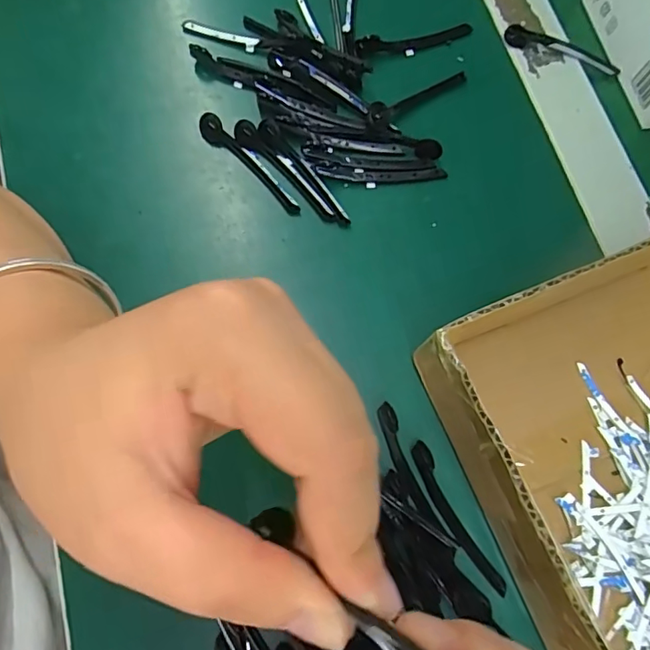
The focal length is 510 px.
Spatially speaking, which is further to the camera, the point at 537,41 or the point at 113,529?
the point at 537,41

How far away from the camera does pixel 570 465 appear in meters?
0.240

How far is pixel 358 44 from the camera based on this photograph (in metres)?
0.295

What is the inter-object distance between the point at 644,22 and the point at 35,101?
34.6cm

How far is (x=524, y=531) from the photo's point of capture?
192mm

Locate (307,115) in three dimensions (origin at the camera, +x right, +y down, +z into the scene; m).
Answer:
(-0.010, -0.117, 0.285)

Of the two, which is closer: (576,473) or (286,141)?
(576,473)

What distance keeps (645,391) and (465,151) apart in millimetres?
155

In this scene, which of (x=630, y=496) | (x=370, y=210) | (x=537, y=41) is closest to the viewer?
(x=630, y=496)

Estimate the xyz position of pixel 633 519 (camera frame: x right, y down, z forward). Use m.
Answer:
(0.139, 0.087, 0.229)

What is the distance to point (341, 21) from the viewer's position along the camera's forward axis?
0.308m

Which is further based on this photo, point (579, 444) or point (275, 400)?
point (579, 444)

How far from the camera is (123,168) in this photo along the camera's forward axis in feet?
0.959

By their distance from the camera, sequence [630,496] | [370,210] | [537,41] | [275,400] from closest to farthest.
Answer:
[275,400], [630,496], [370,210], [537,41]

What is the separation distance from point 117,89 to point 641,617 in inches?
14.49

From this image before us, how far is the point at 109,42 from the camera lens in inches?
11.57

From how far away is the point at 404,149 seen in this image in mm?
284

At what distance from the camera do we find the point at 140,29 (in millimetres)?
298

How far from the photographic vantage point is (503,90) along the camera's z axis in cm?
30.3

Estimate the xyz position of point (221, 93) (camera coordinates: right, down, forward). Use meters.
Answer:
(-0.060, -0.133, 0.294)

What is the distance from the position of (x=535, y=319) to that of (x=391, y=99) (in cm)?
14.5

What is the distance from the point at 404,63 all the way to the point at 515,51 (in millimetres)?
70

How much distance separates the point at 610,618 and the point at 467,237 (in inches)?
7.47
